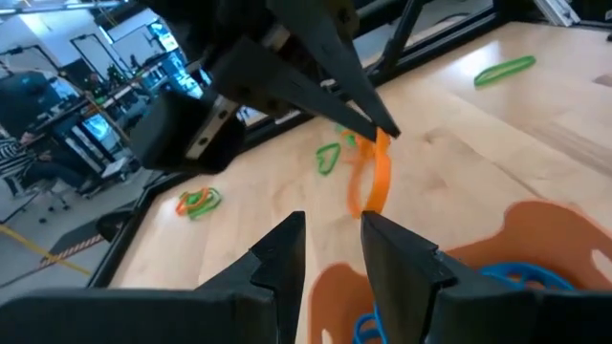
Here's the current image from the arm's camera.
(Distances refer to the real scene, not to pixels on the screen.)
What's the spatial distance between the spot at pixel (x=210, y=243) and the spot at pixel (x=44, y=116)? 436.1 centimeters
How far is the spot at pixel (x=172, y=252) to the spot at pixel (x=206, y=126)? 30.6 centimeters
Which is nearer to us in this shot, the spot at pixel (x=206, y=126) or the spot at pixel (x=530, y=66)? The spot at pixel (x=206, y=126)
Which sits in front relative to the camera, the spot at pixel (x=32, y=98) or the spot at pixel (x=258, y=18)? The spot at pixel (x=258, y=18)
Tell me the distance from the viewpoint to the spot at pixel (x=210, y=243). 39.5 centimeters
